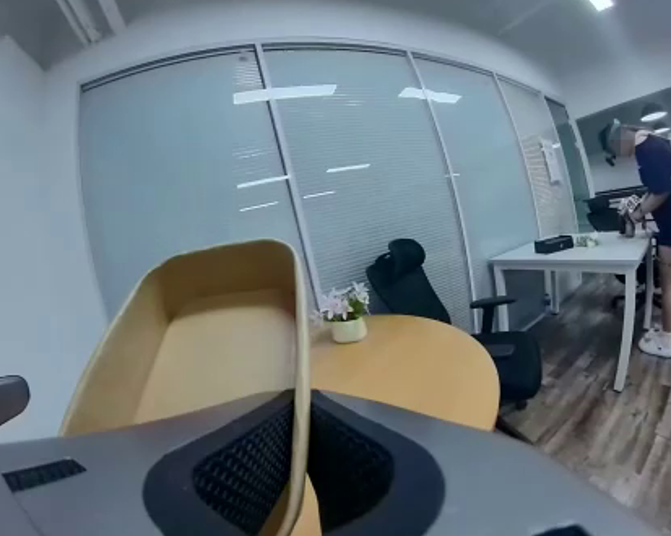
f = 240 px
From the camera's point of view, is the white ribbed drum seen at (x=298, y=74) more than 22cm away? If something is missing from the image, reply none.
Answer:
none
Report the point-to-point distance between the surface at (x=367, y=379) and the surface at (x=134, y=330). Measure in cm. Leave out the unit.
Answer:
55.2
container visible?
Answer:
Yes.
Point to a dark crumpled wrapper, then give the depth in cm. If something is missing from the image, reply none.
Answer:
none
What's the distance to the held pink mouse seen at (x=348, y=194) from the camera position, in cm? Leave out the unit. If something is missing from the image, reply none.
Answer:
none
